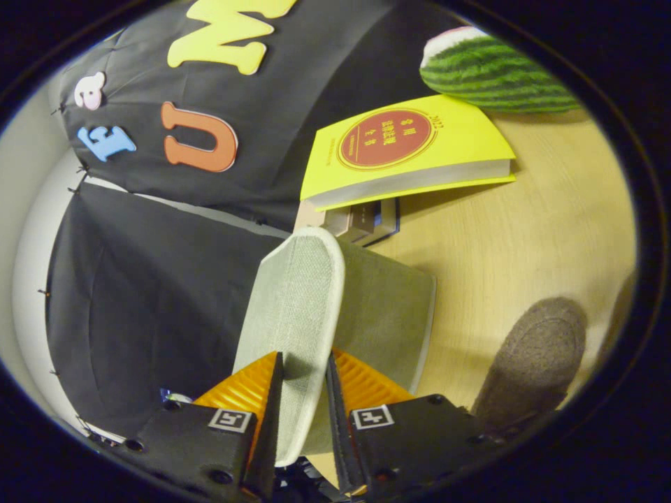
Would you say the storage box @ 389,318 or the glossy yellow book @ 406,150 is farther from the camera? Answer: the glossy yellow book
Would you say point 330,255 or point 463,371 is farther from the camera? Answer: point 463,371
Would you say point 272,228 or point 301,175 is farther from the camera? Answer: point 272,228
